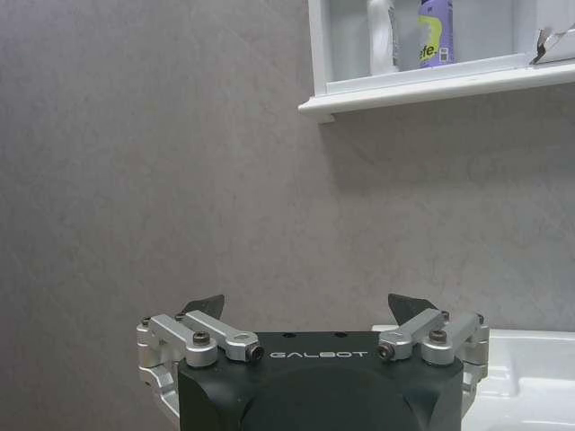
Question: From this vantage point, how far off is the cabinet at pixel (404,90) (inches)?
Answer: 18.1

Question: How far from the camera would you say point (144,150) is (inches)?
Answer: 28.9

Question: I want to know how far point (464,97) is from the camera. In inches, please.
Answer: 21.4

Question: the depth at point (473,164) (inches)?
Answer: 21.8

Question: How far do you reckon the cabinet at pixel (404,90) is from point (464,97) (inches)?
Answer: 5.9

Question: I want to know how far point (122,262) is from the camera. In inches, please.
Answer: 31.3

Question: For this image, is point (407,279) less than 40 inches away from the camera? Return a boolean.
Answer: True

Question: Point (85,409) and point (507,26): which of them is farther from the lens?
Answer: point (85,409)

